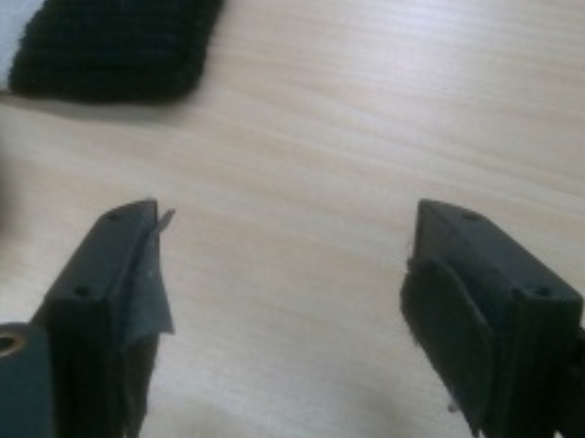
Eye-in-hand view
In camera coordinates, the surface at [578, 253] has a depth of 0.15 m.
The image puts the surface at [532, 416] at a depth of 0.08 m.
The z-distance from the camera to the surface at [161, 29] is 0.19 m.
